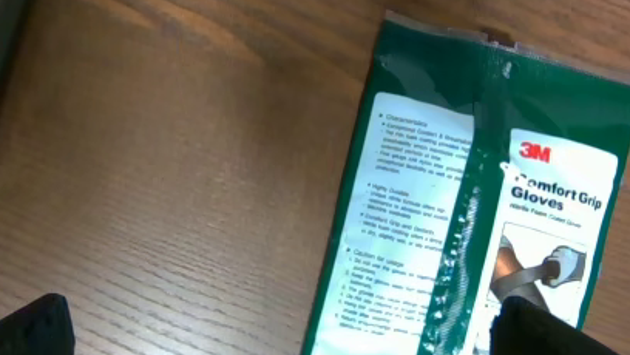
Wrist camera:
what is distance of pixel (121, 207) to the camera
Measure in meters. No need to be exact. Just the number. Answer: 0.25
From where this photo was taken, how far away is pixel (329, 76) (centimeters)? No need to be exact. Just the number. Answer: 26
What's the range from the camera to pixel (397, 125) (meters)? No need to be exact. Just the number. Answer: 0.25
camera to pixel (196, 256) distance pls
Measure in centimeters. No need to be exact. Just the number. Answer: 25
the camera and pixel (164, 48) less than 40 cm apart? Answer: Yes
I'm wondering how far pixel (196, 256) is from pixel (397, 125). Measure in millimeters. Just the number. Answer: 120
